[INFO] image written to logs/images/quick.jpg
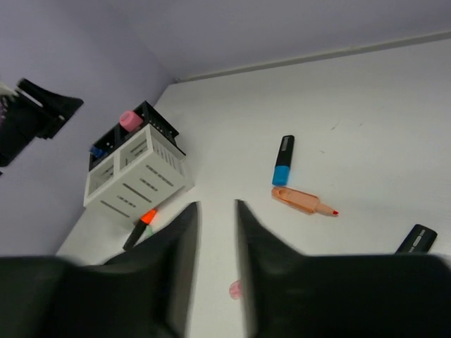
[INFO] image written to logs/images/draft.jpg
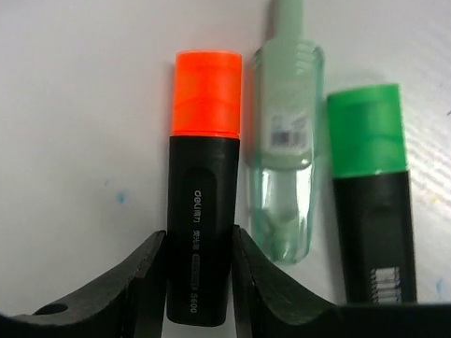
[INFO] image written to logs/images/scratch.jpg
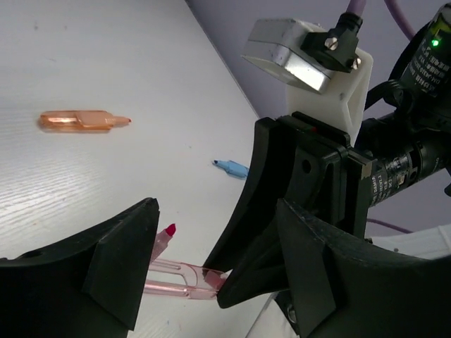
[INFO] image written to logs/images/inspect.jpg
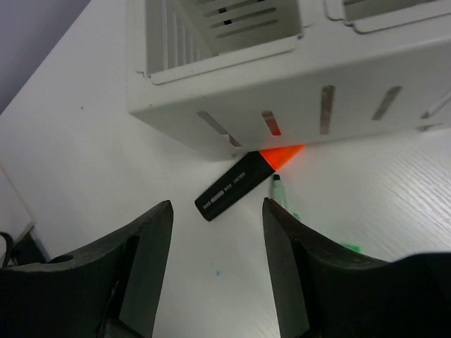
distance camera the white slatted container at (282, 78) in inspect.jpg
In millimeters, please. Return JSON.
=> {"result_mm": 117}
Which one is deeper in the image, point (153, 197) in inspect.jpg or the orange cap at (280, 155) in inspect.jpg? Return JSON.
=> {"result": "point (153, 197) in inspect.jpg"}
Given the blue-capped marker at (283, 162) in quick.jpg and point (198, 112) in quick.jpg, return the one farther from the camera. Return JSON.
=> {"result": "point (198, 112) in quick.jpg"}
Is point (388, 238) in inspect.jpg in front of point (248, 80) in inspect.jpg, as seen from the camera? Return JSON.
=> {"result": false}
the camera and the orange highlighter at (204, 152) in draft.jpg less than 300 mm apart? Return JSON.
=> {"result": true}
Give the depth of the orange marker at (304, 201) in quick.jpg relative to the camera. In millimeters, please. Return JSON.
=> {"result_mm": 422}
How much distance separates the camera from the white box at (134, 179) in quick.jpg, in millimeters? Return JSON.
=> {"result_mm": 547}
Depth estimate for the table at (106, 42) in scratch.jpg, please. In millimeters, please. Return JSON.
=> {"result_mm": 443}
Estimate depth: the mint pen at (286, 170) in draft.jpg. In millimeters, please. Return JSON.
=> {"result_mm": 144}
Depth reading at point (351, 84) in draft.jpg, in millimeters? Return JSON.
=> {"result_mm": 152}
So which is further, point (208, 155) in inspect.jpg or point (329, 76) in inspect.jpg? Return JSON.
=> {"result": "point (208, 155) in inspect.jpg"}
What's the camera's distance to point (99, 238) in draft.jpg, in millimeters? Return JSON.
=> {"result_mm": 155}
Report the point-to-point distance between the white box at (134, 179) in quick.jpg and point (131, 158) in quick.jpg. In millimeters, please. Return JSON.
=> {"result_mm": 74}
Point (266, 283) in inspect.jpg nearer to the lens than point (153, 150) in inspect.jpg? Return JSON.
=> {"result": true}
